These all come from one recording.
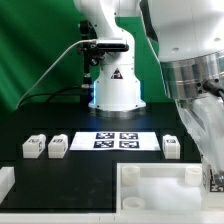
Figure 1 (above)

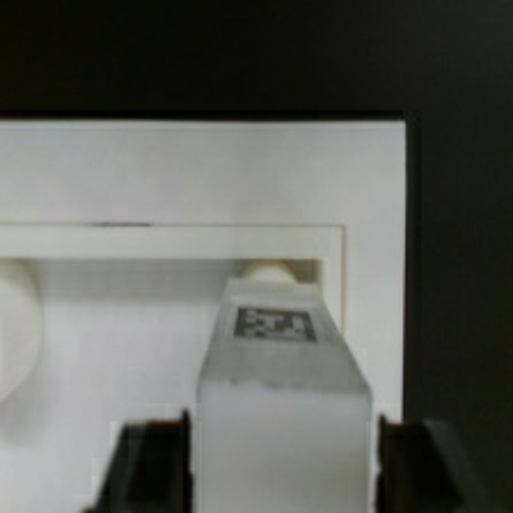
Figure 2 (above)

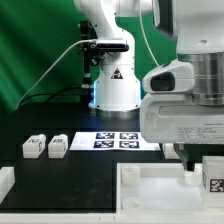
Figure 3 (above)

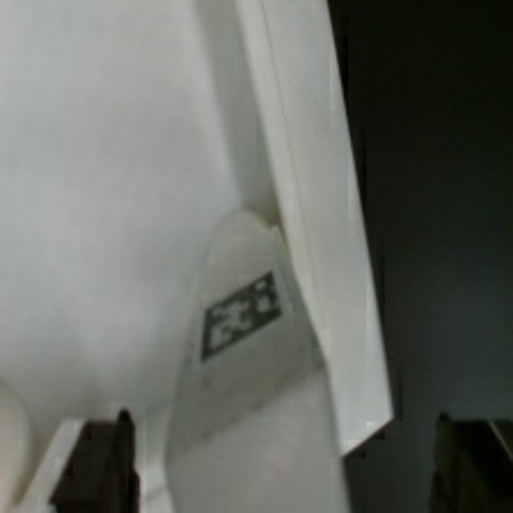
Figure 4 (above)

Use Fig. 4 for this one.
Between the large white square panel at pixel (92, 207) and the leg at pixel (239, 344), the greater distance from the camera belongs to the large white square panel.
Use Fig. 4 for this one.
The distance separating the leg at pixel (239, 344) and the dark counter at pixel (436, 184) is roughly 12cm.
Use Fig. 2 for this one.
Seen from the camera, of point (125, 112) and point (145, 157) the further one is point (125, 112).
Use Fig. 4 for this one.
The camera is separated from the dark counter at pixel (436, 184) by 16cm.
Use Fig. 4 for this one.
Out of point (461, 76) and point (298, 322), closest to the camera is point (298, 322).
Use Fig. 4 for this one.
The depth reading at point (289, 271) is 10cm.
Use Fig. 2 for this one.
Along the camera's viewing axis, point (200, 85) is 15cm out.
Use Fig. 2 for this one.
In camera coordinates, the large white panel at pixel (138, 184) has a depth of 12cm.
